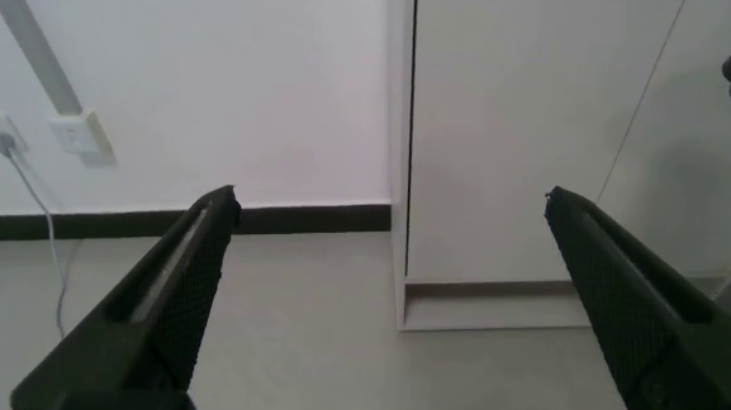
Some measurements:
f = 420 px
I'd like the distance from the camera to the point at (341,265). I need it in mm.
707 mm
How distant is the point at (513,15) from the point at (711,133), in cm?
24.7 cm
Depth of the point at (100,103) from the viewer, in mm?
616 mm
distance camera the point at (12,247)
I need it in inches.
29.8 in
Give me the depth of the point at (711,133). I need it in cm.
40.8 cm
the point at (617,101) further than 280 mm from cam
yes
